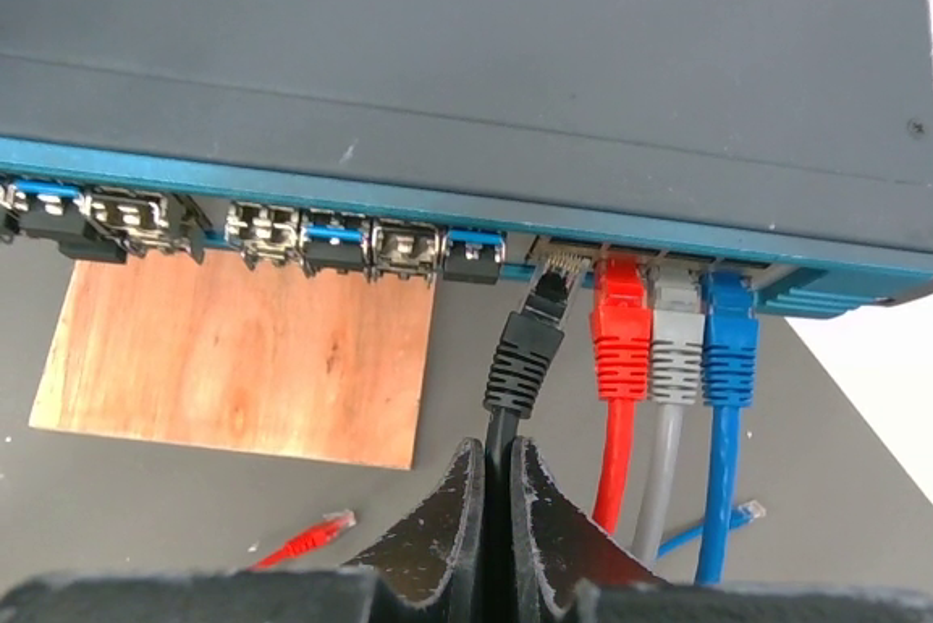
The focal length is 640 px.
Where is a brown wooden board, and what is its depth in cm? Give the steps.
Position in the image: (217, 355)
Endpoints: (56, 332), (422, 373)
Size in pixels = sqrt((422 - 56)^2 + (373 - 332)^2) = 368 px
Actual size ≈ 22.2 cm
Depth = focal length * actual size / size in pixels = 640 * 22.2 / 368 = 38.6 cm
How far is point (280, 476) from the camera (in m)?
0.392
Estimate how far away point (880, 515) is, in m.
0.465
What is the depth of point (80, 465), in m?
0.372
